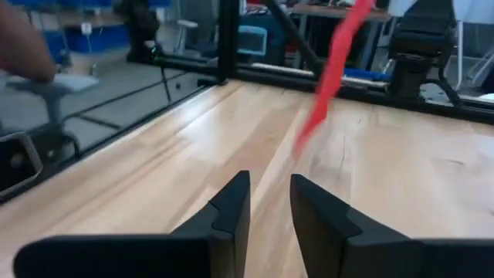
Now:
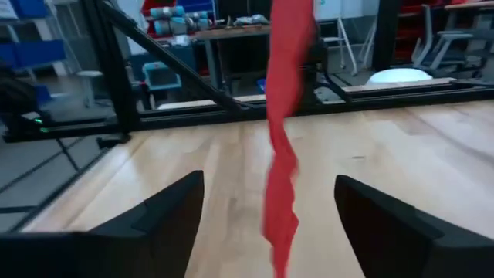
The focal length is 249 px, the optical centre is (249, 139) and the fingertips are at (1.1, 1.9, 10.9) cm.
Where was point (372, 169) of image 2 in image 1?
[471, 177]
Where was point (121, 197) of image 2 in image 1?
[207, 134]
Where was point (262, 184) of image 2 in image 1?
[346, 155]
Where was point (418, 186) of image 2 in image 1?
out of view
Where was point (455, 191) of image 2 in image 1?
out of view
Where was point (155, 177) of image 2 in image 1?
[244, 121]
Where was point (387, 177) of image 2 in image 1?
[487, 189]
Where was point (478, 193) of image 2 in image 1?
out of view
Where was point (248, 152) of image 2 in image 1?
[335, 124]
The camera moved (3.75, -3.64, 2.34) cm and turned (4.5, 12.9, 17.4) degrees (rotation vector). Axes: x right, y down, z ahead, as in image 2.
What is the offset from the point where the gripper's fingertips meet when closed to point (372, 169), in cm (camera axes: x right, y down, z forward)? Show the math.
In image 1: (471, 177)
Lens distortion: small
Corrected for the turn = (471, 177) rotated by (-4.5, -12.9, -17.4) degrees = (391, 139)
Parallax in y = 139 - 169 = -30 px
Pixels from centre = 139 - 139 = 0 px
Depth = (focal length * move down - pixels from centre * move ahead) / parallax = (249 * (-3.64) - 0 * 2.34) / (-30) = (-906.36 - 0) / (-30) = -906.36 / (-30) = 30.2 cm
Right of the camera ~ 15.1 cm
Down from the camera ~ 3.6 cm
From the fingertips = (right, down, depth) - fingertips = (15.1, 3.6, 30.2) - (1.1, 1.9, 10.9) = (14.0, 1.7, 19.3) cm
Between the fingers? no
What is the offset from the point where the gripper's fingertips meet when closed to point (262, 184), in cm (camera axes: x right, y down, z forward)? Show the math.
In image 1: (346, 155)
Lens distortion: small
Corrected for the turn = (346, 155) rotated by (-4.5, -12.9, -17.4) degrees = (290, 153)
Parallax in y = 153 - 184 = -31 px
Pixels from centre = 153 - 139 = 14 px
Depth = (focal length * move down - pixels from centre * move ahead) / parallax = (249 * (-3.64) - 14 * 2.34) / (-31) = (-906.36 - 32.76) / (-31) = -939.12 / (-31) = 30.3 cm
Right of the camera = (x - centre x) * depth / focal length = (262 - 249) * 30.3 / 249 = 1.6 cm
Down from the camera = (y - centre y) * depth / focal length = (184 - 139) * 30.3 / 249 = 5.5 cm
From the fingertips = (right, down, depth) - fingertips = (1.6, 5.5, 30.3) - (1.1, 1.9, 10.9) = (0.5, 3.6, 19.4) cm
Between the fingers? no
